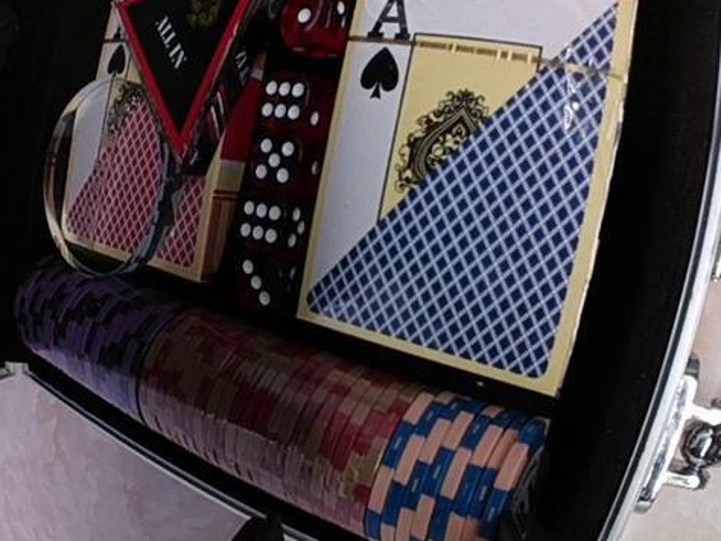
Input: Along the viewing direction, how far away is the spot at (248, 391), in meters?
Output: 0.12
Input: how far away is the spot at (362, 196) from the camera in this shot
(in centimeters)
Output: 12
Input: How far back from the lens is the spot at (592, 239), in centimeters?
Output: 10
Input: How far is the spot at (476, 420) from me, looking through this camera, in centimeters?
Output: 11
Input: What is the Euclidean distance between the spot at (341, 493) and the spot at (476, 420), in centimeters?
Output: 3
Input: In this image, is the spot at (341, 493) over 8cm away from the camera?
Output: Yes.
